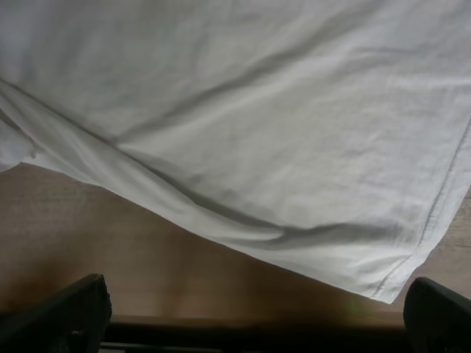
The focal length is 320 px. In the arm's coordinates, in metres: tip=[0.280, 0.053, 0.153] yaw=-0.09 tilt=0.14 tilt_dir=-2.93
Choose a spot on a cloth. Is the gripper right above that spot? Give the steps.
Cloth: at (287, 121)
Spot straight below the gripper: (288, 124)
Offset right in the image ≈ -0.002 m
Offset up in the image ≈ 0.002 m
Image right, in the arm's axes = (cos(yaw), sin(yaw)) = (cos(-0.09), sin(-0.09)) = (0.996, -0.090)
Image up, in the arm's axes = (-sin(yaw), cos(yaw)) = (0.090, 0.996)
Move = offset right × image right + offset up × image up = -0.002 × (0.996, -0.090) + 0.002 × (0.090, 0.996) = (-0.002, 0.002) m
New position = tip + move = (0.280, 0.053) + (-0.002, 0.002) = (0.278, 0.055) m
Length of the move = √((-0.002)² + 0.002²) = 0.003 m
Lined up (within 0.02 m)? 0.003 < 0.02, so yes
